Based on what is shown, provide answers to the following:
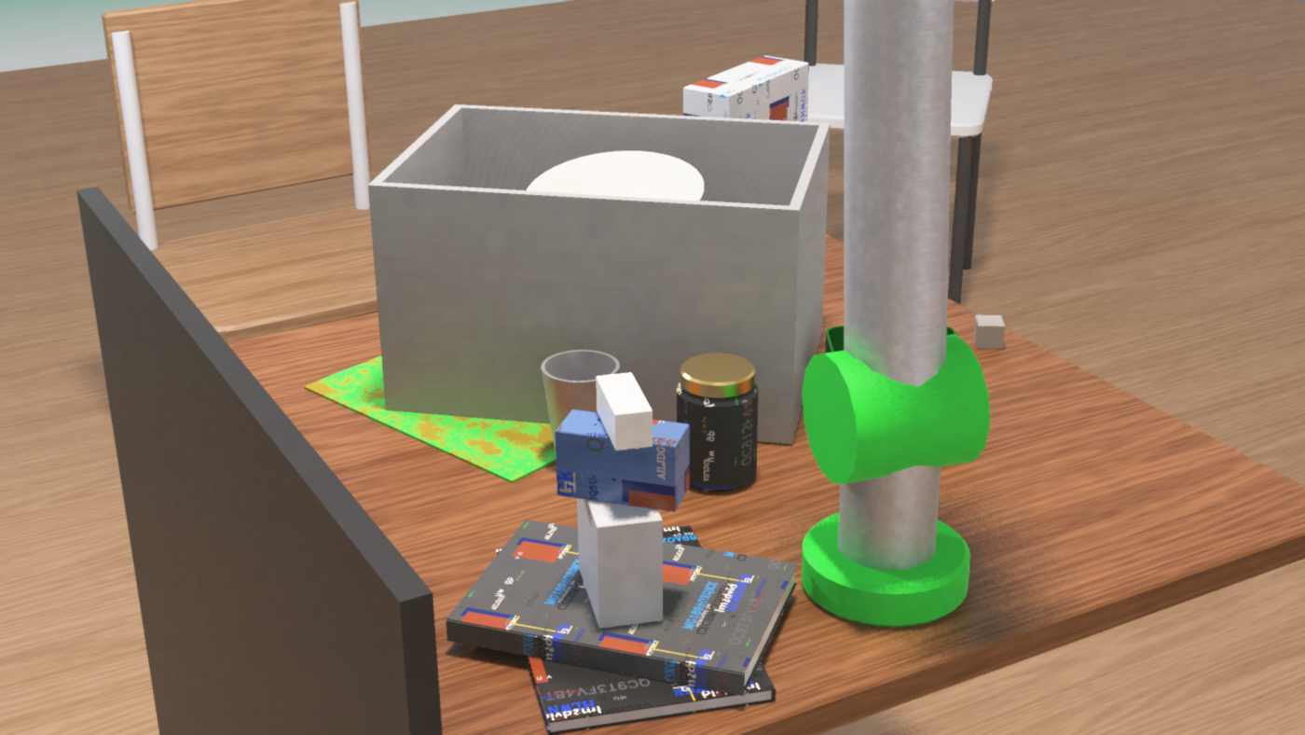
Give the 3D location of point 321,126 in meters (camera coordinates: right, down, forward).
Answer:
(-0.564, -0.410, 2.920)

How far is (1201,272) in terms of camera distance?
396.0cm

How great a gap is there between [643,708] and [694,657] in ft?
0.170

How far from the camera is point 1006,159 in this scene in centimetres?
474.3

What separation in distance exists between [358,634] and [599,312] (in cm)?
52.0

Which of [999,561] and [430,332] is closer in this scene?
[999,561]

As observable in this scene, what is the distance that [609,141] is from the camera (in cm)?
171.1

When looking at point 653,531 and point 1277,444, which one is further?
point 1277,444

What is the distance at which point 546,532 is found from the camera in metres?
1.337

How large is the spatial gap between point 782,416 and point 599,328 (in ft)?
0.589

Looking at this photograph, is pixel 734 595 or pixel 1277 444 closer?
pixel 734 595

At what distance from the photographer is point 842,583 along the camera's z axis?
1.261m

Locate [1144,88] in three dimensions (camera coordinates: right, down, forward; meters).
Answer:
(1.551, -0.881, 5.408)

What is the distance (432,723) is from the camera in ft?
3.303

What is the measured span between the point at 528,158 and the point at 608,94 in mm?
3696

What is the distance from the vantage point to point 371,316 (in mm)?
1809

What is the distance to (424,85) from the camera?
5.489 metres
